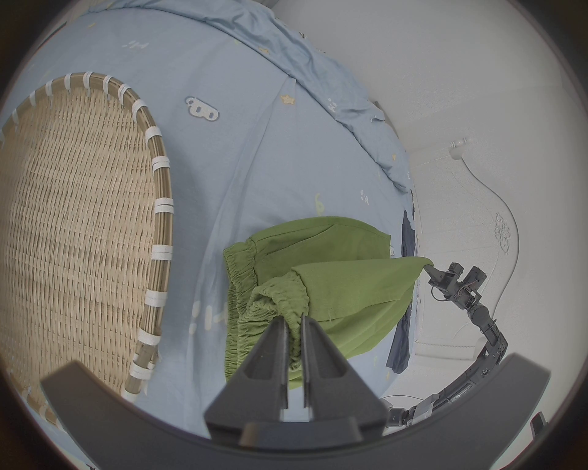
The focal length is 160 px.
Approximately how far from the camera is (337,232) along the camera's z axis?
0.894 feet

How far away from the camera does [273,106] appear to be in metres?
0.243

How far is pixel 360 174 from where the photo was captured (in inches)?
16.56

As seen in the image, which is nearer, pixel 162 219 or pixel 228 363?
pixel 162 219

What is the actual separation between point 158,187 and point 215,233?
8.6cm

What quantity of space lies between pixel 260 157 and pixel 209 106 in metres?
0.107

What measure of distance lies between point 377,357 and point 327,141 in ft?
2.007

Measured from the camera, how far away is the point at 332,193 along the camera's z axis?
12.20 inches

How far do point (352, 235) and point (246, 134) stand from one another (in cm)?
26.0

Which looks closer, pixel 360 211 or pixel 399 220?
pixel 360 211

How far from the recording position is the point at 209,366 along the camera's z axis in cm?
12.5

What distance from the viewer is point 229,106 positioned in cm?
18.5

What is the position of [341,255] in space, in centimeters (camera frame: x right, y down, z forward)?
(8.2, 3.5, 27.0)

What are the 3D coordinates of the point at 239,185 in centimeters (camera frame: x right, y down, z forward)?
(-6.7, -6.1, 18.4)

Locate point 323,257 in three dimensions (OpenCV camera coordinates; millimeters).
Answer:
(46, 34, 240)

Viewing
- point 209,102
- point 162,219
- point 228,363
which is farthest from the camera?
point 209,102

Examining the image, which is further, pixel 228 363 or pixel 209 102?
pixel 209 102

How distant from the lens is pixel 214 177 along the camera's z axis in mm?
164

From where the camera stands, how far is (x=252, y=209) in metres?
0.191

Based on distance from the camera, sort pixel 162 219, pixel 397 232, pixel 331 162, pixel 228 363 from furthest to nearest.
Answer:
pixel 397 232 > pixel 331 162 > pixel 228 363 > pixel 162 219

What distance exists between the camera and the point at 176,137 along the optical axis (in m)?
0.138

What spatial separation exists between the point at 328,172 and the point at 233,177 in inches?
8.16

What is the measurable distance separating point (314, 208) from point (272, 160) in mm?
104
